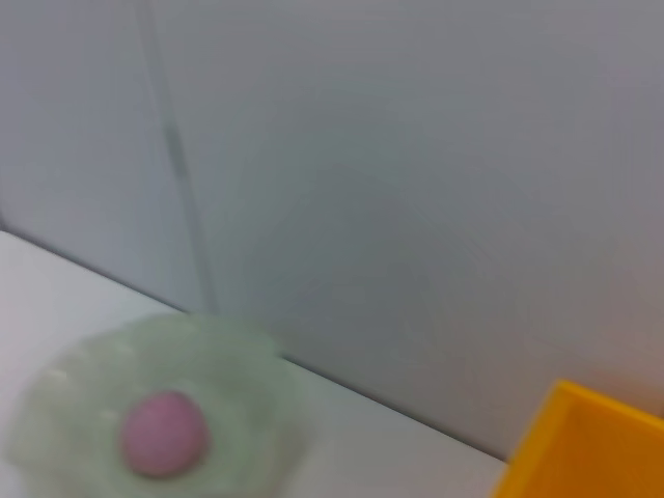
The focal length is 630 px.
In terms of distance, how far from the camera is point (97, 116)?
58.8 centimetres

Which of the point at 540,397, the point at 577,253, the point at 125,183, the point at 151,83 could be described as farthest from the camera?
the point at 125,183

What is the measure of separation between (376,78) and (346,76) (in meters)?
0.02

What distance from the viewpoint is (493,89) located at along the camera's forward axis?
338 mm

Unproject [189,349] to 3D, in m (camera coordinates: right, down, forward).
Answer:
(-0.134, 0.088, 0.562)

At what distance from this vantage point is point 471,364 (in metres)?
0.45

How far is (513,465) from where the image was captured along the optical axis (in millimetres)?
355

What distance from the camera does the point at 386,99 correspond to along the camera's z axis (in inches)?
15.04

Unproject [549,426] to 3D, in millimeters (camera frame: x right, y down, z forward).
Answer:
(125, 105, 376)

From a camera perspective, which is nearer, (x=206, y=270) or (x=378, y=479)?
(x=378, y=479)

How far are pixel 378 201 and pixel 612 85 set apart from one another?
0.17 m

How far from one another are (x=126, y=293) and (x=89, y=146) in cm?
17.6

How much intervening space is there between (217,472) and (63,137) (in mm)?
375

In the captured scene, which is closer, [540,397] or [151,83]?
[540,397]

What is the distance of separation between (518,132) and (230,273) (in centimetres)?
32.0

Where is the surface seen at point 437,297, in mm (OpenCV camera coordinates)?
(69, 33, 438)

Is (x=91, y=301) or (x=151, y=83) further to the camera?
(x=91, y=301)

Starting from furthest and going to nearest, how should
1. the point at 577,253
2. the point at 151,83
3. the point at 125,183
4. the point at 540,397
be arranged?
the point at 125,183, the point at 151,83, the point at 540,397, the point at 577,253

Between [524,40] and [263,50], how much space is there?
182 mm

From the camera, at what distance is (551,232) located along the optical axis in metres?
0.36

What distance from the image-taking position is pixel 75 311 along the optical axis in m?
0.69

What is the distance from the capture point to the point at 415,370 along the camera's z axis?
0.49 metres

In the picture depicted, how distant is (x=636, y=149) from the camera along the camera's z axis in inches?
12.21
